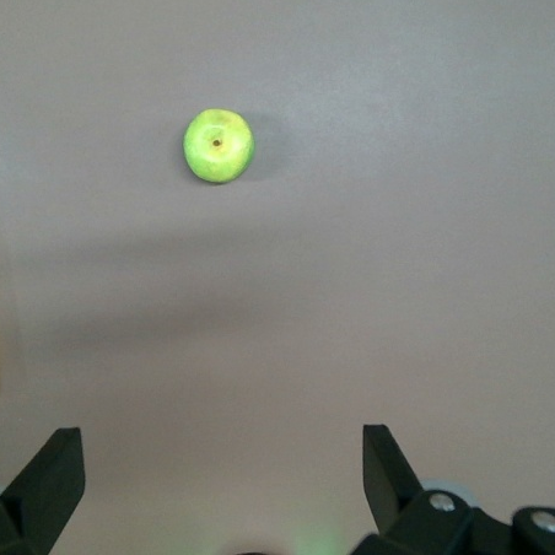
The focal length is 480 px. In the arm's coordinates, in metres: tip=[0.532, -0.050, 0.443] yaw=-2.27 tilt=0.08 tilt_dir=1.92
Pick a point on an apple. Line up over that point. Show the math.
Apple: at (217, 145)
Going straight down, the gripper lands at: (257, 243)
Offset right in the picture ≈ -0.040 m
Offset up in the picture ≈ 0.117 m
Picture right, in the arm's axes = (cos(yaw), sin(yaw)) = (cos(-2.27), sin(-2.27)) = (-0.644, -0.765)
Picture up, in the arm's axes = (-sin(yaw), cos(yaw)) = (0.765, -0.644)
Move = offset right * picture right + offset up * picture up = -0.040 * (-0.644, -0.765) + 0.117 * (0.765, -0.644) = (0.115, -0.045) m
Target = tip + move = (0.532, -0.050) + (0.115, -0.045) = (0.647, -0.095) m
Distance to move = sqrt(0.115^2 + (-0.045)^2) = 0.123 m
Lined up before the move (within 0.02 m)? 0.123 >= 0.02, so no
